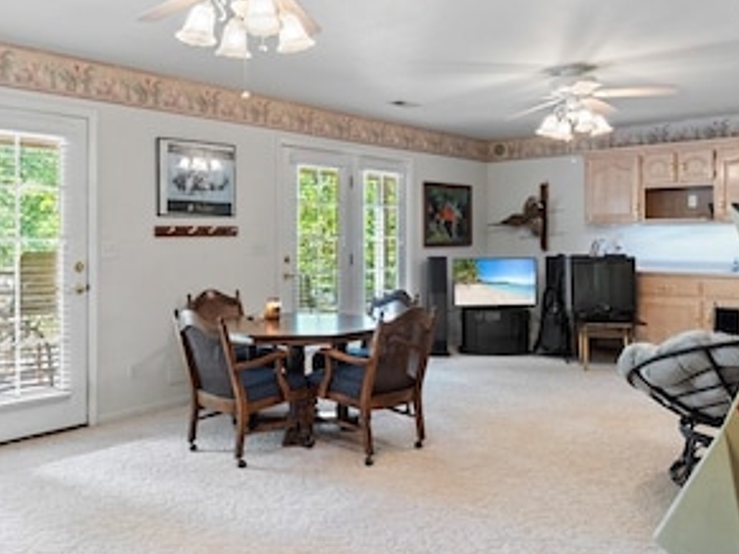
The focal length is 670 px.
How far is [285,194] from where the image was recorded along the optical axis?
5.65 metres

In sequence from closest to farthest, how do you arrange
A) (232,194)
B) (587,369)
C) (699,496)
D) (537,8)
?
(699,496), (537,8), (232,194), (587,369)

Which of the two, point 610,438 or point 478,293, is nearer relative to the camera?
point 610,438

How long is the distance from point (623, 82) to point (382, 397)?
116 inches

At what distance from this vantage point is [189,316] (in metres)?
3.67

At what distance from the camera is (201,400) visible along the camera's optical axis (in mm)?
3881

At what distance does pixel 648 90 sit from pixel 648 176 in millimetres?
2561

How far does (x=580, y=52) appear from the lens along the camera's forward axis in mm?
4151

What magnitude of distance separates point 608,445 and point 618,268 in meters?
3.02

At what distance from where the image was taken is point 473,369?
6.48m

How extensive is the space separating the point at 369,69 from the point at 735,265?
14.0 feet

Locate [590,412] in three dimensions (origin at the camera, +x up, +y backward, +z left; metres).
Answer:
(-0.93, -4.92, -1.51)

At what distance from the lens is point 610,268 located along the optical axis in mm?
6792

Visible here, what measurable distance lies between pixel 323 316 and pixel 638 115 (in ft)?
12.3

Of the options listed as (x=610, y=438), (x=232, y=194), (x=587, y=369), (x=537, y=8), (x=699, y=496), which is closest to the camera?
(x=699, y=496)

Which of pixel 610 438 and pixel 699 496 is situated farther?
pixel 610 438

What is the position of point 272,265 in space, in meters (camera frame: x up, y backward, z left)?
(0.11, -5.56, 0.84)

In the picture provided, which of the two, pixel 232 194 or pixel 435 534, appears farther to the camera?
pixel 232 194

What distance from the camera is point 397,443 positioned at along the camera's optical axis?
4.09 meters

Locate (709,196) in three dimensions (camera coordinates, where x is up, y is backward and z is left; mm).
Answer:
(807, -6832, -3256)

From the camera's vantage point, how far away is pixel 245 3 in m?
2.28

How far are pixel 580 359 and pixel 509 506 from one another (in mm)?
4001

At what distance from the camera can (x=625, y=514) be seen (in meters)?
3.15
